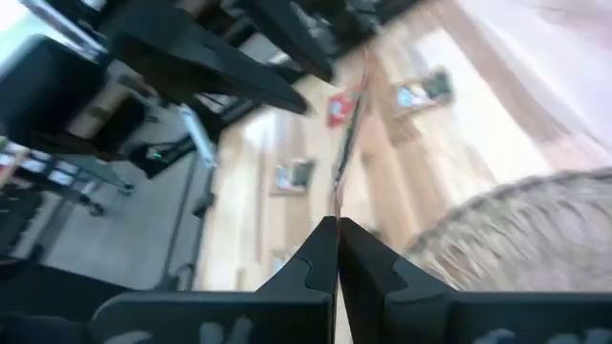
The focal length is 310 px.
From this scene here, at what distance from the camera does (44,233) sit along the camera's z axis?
3264 millimetres

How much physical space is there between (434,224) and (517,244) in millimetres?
74

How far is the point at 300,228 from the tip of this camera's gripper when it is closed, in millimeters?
319

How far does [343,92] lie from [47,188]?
151.58 inches

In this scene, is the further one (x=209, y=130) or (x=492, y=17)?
(x=209, y=130)

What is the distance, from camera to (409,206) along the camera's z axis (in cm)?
34.4

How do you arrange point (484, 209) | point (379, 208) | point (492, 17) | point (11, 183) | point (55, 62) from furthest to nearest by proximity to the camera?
point (11, 183) > point (492, 17) > point (379, 208) > point (484, 209) > point (55, 62)

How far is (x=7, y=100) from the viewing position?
0.117 metres

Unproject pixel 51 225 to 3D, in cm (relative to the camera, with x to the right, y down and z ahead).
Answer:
(-281.4, 55.6, 337.7)

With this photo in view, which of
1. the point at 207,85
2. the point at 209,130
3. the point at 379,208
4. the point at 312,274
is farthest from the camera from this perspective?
the point at 209,130

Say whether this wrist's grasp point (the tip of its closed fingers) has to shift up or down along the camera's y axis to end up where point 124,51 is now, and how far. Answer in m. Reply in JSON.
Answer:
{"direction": "up", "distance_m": 0.067}

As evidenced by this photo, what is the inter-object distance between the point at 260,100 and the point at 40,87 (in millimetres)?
84

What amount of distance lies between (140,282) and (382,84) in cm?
247.1

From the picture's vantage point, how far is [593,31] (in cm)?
32.5

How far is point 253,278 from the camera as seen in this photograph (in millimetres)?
426

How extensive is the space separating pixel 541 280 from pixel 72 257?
4142 mm

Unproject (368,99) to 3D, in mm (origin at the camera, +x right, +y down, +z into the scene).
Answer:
(96, -116, 484)

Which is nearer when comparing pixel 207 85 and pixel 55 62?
pixel 55 62

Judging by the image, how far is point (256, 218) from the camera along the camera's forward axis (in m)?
0.492

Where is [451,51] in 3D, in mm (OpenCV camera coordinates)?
(203, -173, 433)

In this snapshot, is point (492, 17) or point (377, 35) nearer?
point (492, 17)

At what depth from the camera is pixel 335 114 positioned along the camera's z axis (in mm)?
514

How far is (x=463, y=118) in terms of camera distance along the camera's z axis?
363 mm

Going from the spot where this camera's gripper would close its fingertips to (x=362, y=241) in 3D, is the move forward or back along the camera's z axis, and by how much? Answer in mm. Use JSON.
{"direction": "back", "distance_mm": 25}

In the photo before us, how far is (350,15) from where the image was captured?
1.856 ft

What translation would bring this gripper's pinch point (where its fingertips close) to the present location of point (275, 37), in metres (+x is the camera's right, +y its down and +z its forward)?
(-0.024, -0.077, 0.022)

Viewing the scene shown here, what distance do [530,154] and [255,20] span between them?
0.292m
